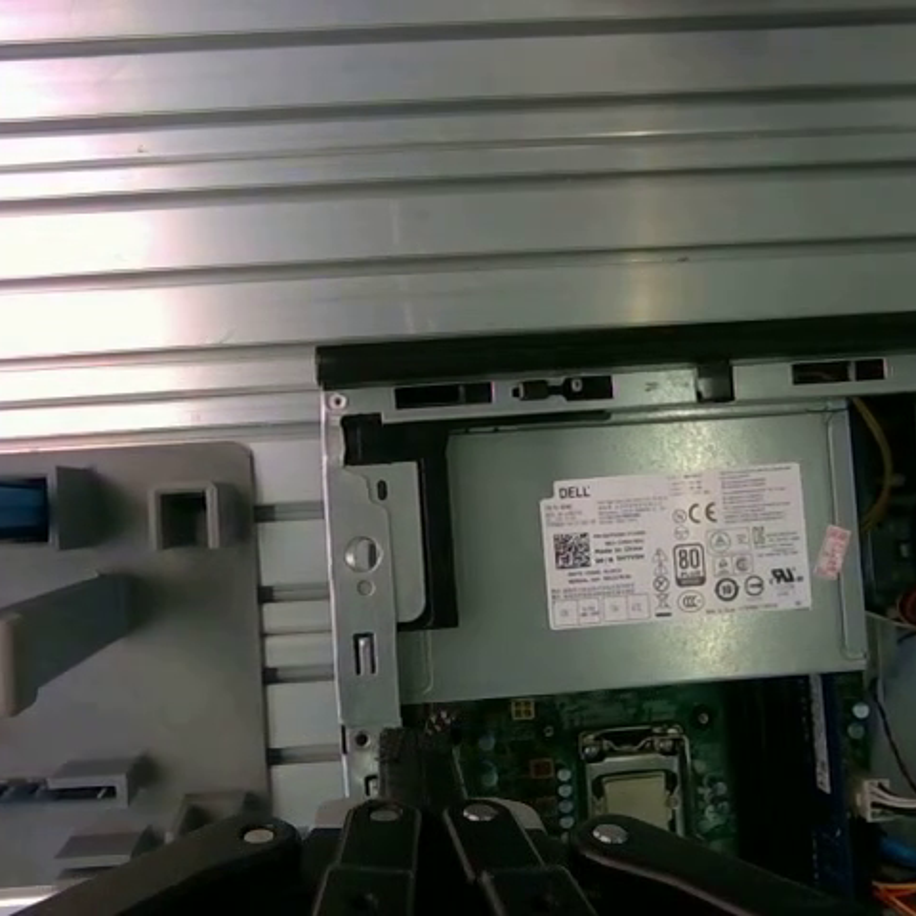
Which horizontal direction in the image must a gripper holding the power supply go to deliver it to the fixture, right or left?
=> Left
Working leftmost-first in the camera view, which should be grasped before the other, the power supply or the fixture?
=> The fixture
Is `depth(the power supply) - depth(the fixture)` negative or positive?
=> Negative
